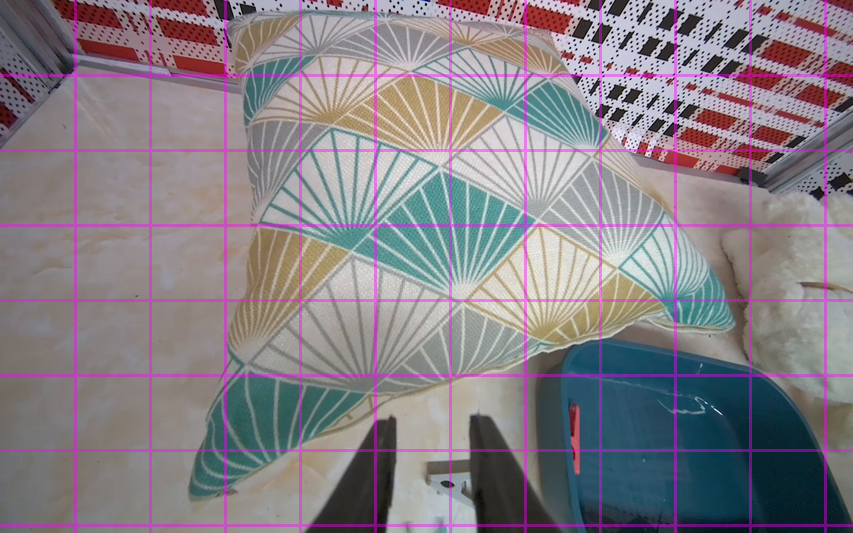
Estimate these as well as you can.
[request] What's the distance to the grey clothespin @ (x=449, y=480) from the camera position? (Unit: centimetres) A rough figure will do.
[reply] 25 centimeters
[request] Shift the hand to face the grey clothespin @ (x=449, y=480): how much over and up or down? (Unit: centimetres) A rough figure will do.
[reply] right by 2 centimeters, down by 18 centimeters
